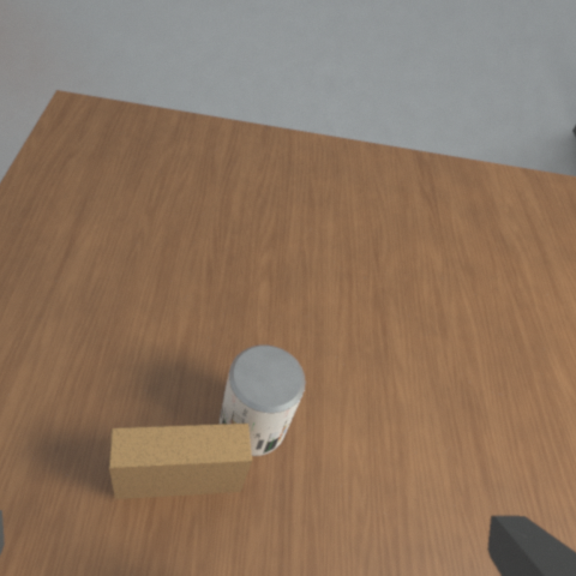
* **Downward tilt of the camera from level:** 49 deg
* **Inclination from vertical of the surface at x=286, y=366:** 90 deg
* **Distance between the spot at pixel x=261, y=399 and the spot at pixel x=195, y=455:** 8 centimeters
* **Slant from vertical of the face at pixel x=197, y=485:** 0 deg
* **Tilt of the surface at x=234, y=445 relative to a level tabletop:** 0 deg
